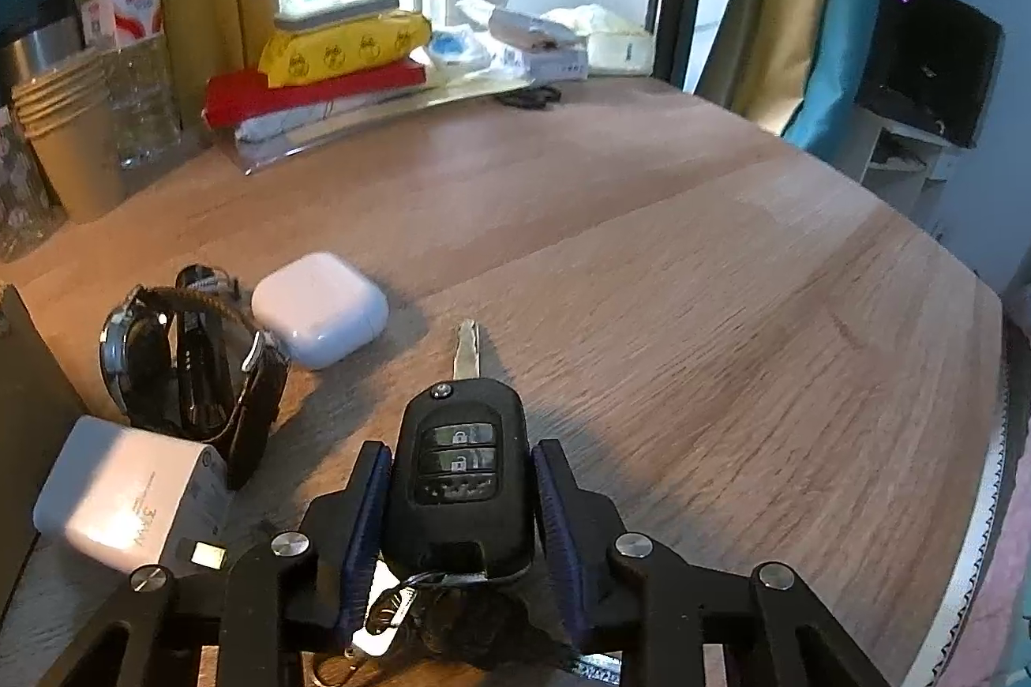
Operator: How wide must the gripper open to fit around the car key near [459, 493]? Measure in m.
Robot: about 0.033 meters
